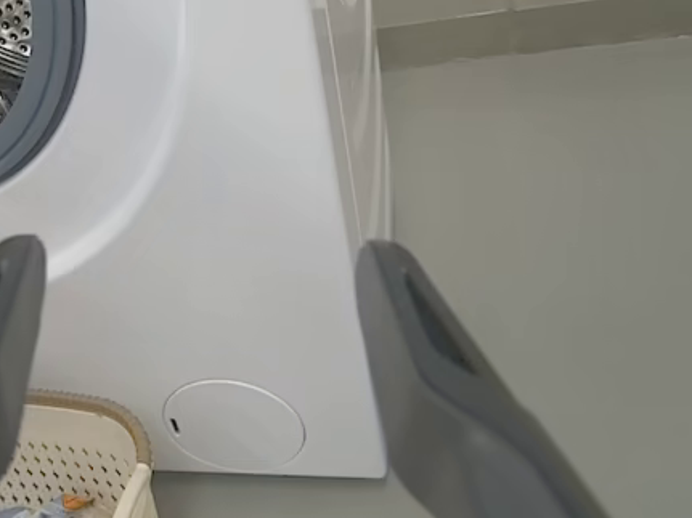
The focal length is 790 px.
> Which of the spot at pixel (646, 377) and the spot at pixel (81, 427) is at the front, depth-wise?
the spot at pixel (81, 427)
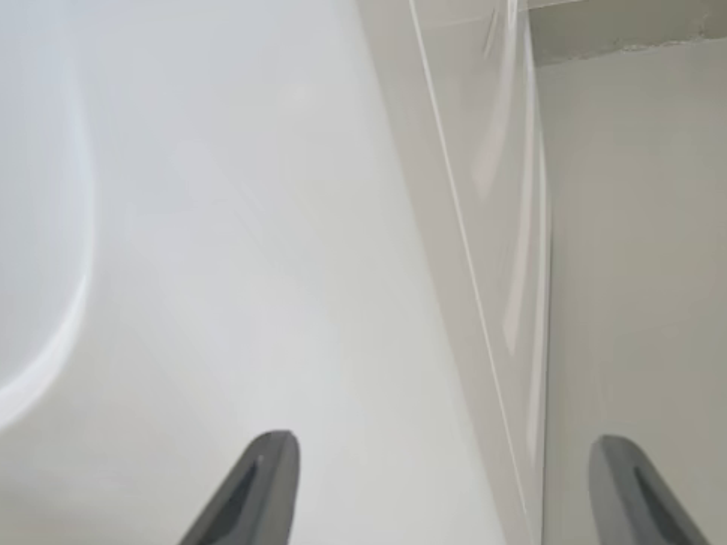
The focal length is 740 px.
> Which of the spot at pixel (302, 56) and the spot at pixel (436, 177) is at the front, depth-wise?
the spot at pixel (302, 56)
